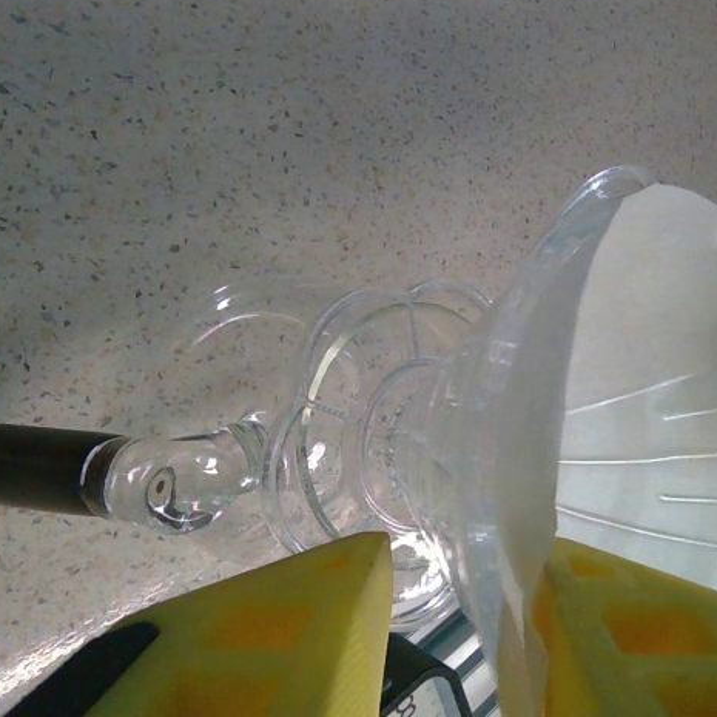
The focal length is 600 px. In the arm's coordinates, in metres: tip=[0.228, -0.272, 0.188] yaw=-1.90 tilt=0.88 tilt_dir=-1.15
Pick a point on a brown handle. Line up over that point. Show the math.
Brown handle: at (10, 463)
Going straight down, the gripper lands at: (458, 566)
Gap right in the image ≈ -0.050 m
Gap up in the image ≈ 0.009 m
Image right, in the arm's axes = (cos(yaw), sin(yaw)) = (cos(-1.90), sin(-1.90)) = (-0.323, -0.946)
Image up, in the arm's axes = (-sin(yaw), cos(yaw)) = (0.946, -0.323)
Move = gap right × image right + gap up × image up = -0.050 × (-0.323, -0.946) + 0.009 × (0.946, -0.323) = (0.025, 0.044) m
Target = tip + move = (0.228, -0.272) + (0.025, 0.044) = (0.253, -0.228) m
Distance to move = √(0.025² + 0.044²) = 0.051 m
Lined up before the move (within 0.02 m)? 0.051 ≥ 0.02, so no
